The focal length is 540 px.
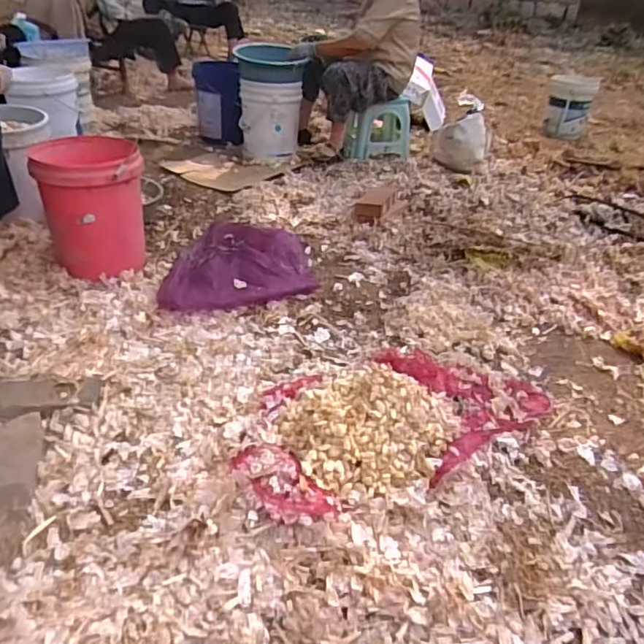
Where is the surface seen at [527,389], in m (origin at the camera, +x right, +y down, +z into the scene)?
(0.562, 0.185, 1.482)

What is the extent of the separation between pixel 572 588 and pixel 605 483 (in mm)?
322

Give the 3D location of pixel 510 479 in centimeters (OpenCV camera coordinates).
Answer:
(42.5, 35.6, 122.7)

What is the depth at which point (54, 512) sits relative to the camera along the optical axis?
3.467 ft

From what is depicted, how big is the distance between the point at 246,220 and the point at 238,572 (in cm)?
167.1

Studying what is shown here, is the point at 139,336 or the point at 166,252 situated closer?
the point at 139,336

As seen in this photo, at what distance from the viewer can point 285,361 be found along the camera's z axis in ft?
4.96

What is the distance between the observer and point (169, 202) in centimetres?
247.6

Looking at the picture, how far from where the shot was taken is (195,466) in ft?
3.87

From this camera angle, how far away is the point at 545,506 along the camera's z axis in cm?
117.9

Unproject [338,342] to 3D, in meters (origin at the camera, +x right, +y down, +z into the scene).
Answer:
(0.050, 0.062, 1.664)

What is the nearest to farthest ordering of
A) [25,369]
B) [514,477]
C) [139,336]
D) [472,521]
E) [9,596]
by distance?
[9,596]
[472,521]
[514,477]
[25,369]
[139,336]

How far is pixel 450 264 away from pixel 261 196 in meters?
0.99

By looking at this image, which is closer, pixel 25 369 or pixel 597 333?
pixel 25 369

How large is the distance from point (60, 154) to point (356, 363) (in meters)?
1.22

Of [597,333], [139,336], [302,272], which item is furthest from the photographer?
[302,272]

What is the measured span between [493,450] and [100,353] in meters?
1.02

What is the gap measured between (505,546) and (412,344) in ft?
2.17

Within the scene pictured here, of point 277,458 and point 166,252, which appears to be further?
point 166,252

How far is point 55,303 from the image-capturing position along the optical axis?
5.481ft

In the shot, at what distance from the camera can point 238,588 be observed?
3.073ft

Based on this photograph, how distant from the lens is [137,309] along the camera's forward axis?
5.402 ft

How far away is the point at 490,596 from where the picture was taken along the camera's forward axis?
38.83 inches
